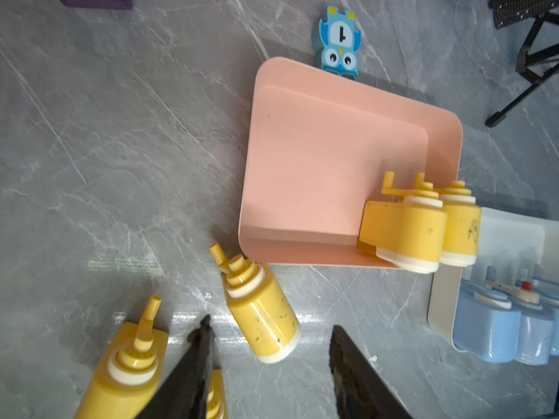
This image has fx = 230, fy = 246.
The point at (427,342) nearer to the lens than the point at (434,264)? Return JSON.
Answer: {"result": false}
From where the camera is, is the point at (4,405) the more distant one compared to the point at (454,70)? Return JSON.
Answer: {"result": false}
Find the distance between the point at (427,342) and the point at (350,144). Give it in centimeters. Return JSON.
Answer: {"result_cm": 30.7}
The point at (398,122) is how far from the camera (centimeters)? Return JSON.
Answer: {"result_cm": 31.7}
